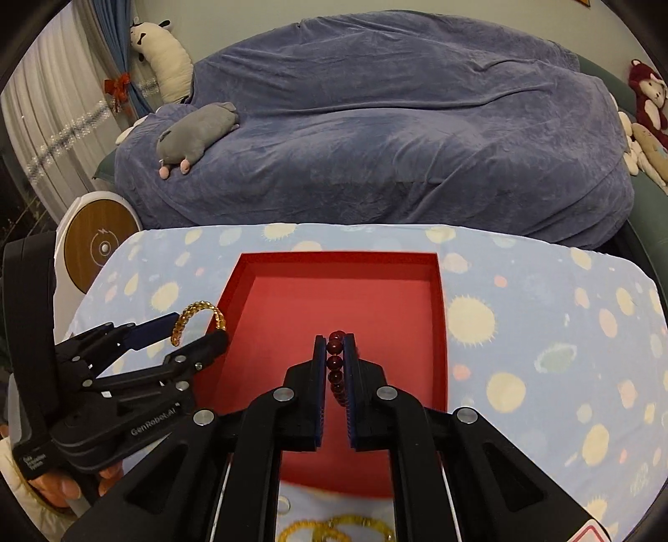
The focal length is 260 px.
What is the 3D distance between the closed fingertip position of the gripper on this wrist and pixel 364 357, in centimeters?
14.3

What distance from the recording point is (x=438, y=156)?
0.639 m

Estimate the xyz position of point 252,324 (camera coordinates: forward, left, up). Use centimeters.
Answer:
(30.9, 10.4, -5.5)

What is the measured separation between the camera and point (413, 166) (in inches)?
26.30

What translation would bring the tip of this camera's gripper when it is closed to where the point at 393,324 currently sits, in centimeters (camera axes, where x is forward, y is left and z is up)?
(14.9, -6.2, -1.2)

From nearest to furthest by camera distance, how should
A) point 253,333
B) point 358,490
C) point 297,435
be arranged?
point 297,435
point 358,490
point 253,333

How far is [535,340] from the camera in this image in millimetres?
230

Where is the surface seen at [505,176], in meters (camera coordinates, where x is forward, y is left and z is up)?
(0.602, -0.504, 0.308)

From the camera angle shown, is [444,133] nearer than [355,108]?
Yes

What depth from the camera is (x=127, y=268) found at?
1.474 feet

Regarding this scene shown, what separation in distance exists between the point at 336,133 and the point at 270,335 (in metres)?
0.715

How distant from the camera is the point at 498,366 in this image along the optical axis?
225 millimetres

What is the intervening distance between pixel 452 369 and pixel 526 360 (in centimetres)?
9.3

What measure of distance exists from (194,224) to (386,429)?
114.5 centimetres

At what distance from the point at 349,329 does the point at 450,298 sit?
12.5cm

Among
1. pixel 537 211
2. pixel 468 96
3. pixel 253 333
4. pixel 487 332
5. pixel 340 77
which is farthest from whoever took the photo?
pixel 340 77

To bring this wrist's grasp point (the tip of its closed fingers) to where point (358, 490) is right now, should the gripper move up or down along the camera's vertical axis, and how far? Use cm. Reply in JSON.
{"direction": "down", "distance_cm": 15.3}

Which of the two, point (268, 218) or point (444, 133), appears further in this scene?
point (268, 218)

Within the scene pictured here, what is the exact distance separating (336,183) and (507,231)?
1.912ft

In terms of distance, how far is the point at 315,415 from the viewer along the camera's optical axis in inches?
2.71

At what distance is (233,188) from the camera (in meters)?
0.826

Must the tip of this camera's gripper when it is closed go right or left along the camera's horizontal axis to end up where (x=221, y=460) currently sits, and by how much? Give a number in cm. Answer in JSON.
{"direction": "left", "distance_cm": 3.3}

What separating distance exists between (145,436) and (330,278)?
0.277m

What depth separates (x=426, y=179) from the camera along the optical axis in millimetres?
675

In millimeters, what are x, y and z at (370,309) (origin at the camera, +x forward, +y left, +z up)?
(295, -40, -34)

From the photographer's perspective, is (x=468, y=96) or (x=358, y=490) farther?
(x=468, y=96)

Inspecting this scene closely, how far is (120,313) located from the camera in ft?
1.201
